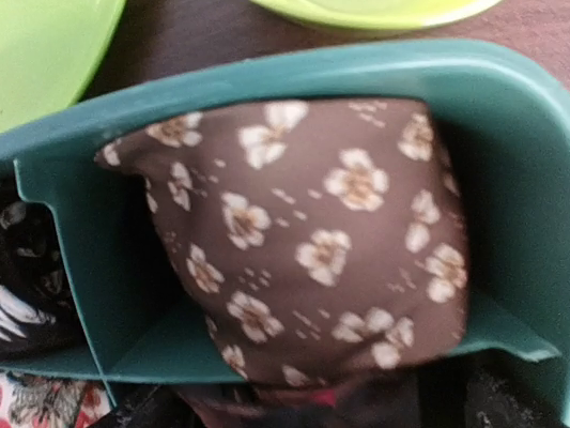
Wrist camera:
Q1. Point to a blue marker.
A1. Blue marker not found.

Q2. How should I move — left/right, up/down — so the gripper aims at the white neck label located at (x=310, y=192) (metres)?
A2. Can't see any white neck label.

Q3. Point to a green tray.
A3. (x=553, y=202)

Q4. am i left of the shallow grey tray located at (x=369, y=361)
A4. Shallow grey tray not found.

